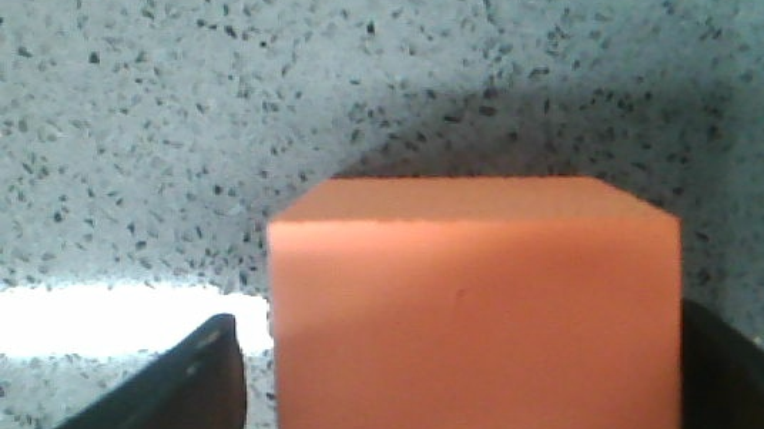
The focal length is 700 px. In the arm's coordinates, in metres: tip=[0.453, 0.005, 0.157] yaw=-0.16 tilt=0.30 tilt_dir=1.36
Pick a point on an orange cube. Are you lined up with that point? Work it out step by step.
Orange cube: at (476, 331)
Spot straight below the gripper: (469, 361)
Gap right in the image ≈ 0.002 m
Gap up in the image ≈ 0.009 m
Image right, in the arm's axes = (cos(yaw), sin(yaw)) = (cos(-0.16), sin(-0.16)) = (0.987, -0.159)
Image up, in the arm's axes = (-sin(yaw), cos(yaw)) = (0.159, 0.987)
Move = gap right * image right + gap up * image up = 0.002 * (0.987, -0.159) + 0.009 * (0.159, 0.987) = (0.003, 0.009) m
New position = tip + move = (0.453, 0.005) + (0.003, 0.009) = (0.456, 0.014) m
Length of the move = sqrt(0.003^2 + 0.009^2) = 0.009 m
Lined up (within 0.02 m)? 0.009 < 0.02, so yes
